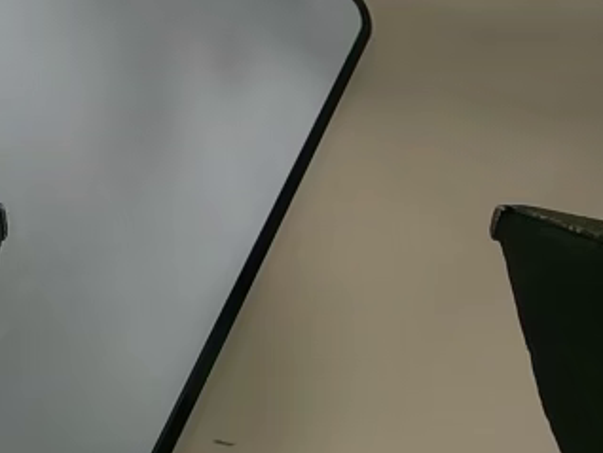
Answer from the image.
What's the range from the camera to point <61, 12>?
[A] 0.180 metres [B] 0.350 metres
A
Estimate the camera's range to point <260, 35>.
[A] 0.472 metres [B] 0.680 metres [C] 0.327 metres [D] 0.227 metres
D
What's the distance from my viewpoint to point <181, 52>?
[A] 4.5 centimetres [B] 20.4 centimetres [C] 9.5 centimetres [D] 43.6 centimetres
B
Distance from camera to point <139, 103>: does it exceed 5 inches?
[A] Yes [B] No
A
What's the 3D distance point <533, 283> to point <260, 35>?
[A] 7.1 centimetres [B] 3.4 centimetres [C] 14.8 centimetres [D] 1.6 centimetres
C
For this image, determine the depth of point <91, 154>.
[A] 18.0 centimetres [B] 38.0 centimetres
A
